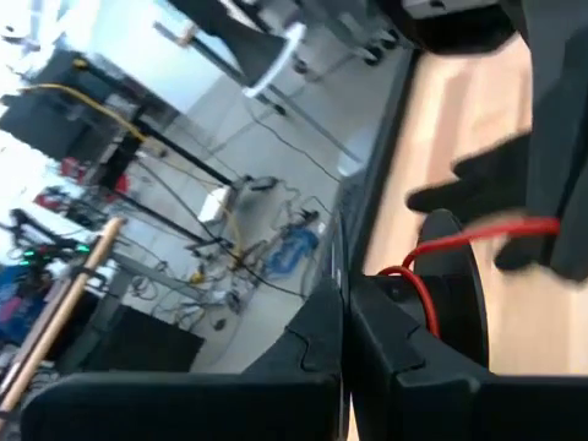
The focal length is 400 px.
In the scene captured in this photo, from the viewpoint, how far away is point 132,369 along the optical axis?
2146 mm

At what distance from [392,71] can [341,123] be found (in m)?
0.421

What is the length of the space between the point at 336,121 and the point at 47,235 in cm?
189.6

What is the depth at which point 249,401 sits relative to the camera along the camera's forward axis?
3.4 cm

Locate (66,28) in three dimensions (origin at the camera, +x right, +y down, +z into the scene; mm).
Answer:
(-2676, -2260, 4752)

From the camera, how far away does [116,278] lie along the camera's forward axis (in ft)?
7.774

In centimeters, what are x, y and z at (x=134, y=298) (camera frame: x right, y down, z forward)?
(-98.7, 48.1, 247.8)

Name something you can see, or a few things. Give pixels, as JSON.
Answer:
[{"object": "small round black reel", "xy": [452, 288]}, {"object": "red-orange cord", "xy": [471, 235]}]

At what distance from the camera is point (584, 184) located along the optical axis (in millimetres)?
76

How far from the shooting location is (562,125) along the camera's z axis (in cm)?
8.1

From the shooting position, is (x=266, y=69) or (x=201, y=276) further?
(x=201, y=276)

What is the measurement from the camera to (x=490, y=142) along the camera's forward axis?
1.131ft

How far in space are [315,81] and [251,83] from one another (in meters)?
1.665

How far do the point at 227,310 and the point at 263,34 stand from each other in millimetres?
1472

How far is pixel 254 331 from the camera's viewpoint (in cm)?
197.3

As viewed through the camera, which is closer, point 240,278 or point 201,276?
point 240,278

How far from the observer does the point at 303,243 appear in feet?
6.665

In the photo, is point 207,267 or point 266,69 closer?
point 266,69
